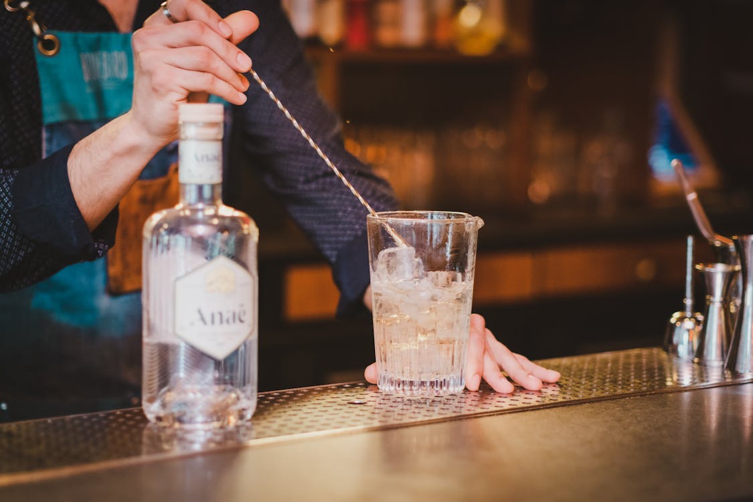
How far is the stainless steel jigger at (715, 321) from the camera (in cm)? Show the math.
Edges: (717, 262), (717, 366)
Actual size: about 13.5 cm
Size in the image = 366 - 262 = 104 px
Focal length: about 930 px
Depth = focal length * actual size / size in the image = 930 * 13.5 / 104 = 120.7 cm
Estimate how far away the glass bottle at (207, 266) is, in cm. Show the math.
Edges: (199, 103), (199, 429)
Actual size: about 31.2 cm
Size in the image = 429 - 103 = 326 px
Depth = focal length * actual size / size in the image = 930 * 31.2 / 326 = 89.0 cm
